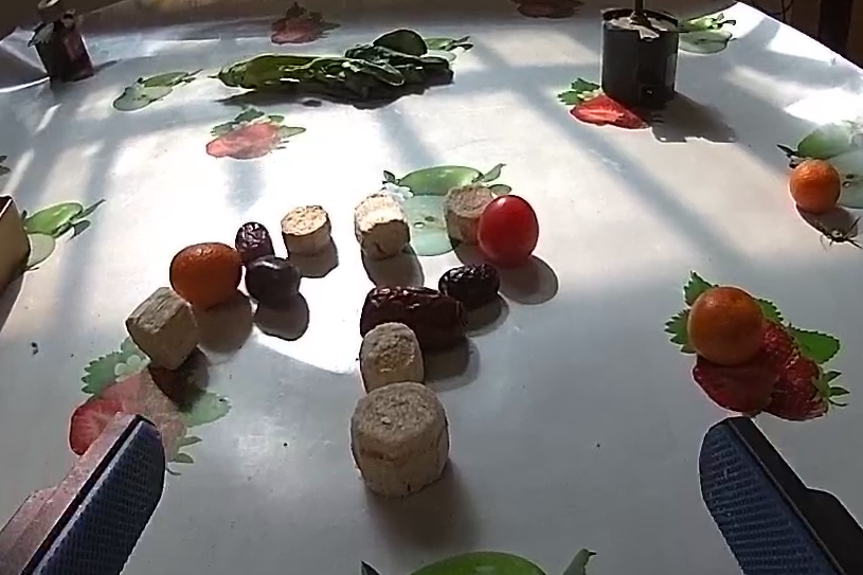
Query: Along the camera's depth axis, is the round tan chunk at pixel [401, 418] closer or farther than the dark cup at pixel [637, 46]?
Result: Closer
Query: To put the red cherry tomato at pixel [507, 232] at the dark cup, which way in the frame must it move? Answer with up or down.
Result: Up
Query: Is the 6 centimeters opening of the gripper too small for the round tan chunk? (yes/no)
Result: No
